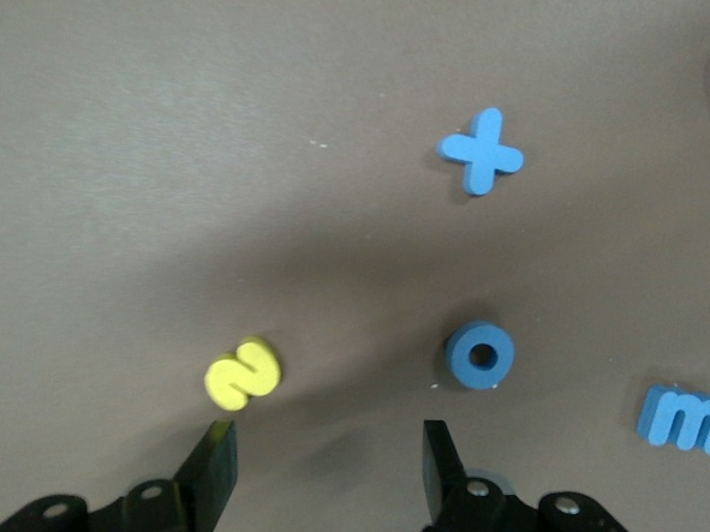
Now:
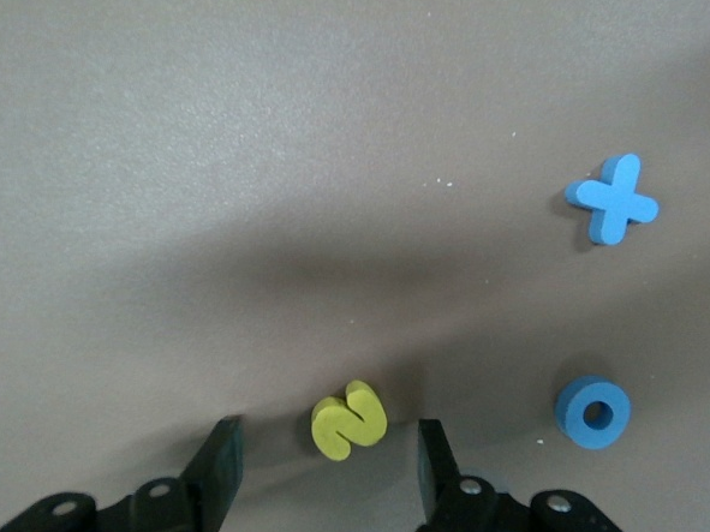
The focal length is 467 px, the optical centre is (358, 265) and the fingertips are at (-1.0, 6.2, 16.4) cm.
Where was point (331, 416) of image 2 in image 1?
[224, 369]
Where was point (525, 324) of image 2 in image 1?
[411, 276]
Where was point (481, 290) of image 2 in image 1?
[367, 246]
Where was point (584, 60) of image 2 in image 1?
[445, 23]
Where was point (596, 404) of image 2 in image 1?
[481, 346]
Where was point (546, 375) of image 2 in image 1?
[435, 322]
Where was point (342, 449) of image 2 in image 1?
[238, 400]
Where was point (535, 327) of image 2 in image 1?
[420, 278]
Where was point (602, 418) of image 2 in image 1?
[488, 359]
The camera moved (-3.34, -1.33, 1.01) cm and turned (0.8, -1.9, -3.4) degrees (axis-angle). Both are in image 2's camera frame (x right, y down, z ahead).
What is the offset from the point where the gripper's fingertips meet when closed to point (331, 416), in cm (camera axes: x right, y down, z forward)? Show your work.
In image 1: (224, 369)
Lens distortion: small
Corrected for the turn = (224, 369) rotated by (-0.8, 1.9, 3.4) degrees = (234, 367)
Parallax in x = 234 - 331 = -97 px
Pixels from centre = 234 - 358 = -124 px
Depth = (focal length × move right - pixels from centre × move ahead) / parallax = (467 × (-3.34) - (-124) × 1.01) / (-97) = (-1559.78 - (-125.24)) / (-97) = -1434.54 / (-97) = 14.8 cm
Right of the camera = (x - centre x) × depth / focal length = (331 - 358) × 14.8 / 467 = -0.9 cm
Down from the camera = (y - centre y) × depth / focal length = (416 - 265) × 14.8 / 467 = 4.8 cm
From the fingertips = (right, down, depth) - fingertips = (-0.9, 4.8, 14.8) - (-1.0, 6.2, 16.4) = (0.1, -1.4, -1.6) cm
Between the fingers? maybe
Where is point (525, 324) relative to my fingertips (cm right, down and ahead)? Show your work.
In image 1: (411, 276)
Lens distortion: small
Corrected for the turn = (411, 276) rotated by (-0.8, 1.9, 3.4) degrees = (426, 286)
Parallax in x = 426 - 525 = -99 px
Pixels from centre = 426 - 358 = 68 px
Depth = (focal length × move right - pixels from centre × move ahead) / parallax = (467 × (-3.34) - 68 × 1.01) / (-99) = (-1559.78 - 68.68) / (-99) = -1628.46 / (-99) = 16.4 cm
Right of the camera = (x - centre x) × depth / focal length = (525 - 358) × 16.4 / 467 = 5.9 cm
Down from the camera = (y - centre y) × depth / focal length = (324 - 265) × 16.4 / 467 = 2.1 cm
From the fingertips = (right, down, depth) - fingertips = (5.9, 2.1, 16.4) - (-1.0, 6.2, 16.4) = (6.9, -4.1, 0.0) cm
Between the fingers? no
